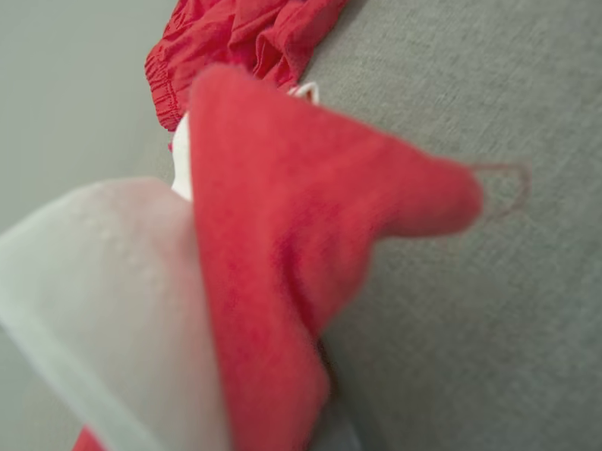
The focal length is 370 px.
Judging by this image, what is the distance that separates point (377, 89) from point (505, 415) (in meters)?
0.104

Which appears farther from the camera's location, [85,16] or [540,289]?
[85,16]

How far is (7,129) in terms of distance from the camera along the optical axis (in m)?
0.529

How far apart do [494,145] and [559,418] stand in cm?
6.7

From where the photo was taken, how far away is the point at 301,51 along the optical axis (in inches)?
6.75

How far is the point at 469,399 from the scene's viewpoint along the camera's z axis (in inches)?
3.98

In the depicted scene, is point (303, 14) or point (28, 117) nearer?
point (303, 14)

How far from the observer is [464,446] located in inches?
3.93

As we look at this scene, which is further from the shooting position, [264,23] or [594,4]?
[264,23]

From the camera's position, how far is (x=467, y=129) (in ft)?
0.378

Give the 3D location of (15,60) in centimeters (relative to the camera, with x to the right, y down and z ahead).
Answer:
(-42.4, -24.8, 48.8)

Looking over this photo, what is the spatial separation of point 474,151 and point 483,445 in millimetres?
75

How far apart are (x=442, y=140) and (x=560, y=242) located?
0.134 feet

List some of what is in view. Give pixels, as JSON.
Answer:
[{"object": "garment", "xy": [271, 237]}]

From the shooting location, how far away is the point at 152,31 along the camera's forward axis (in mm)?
568

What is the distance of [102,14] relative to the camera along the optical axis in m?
0.522

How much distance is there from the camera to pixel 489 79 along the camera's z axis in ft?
0.375

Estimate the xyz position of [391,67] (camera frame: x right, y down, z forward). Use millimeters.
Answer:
(32, -56, 137)
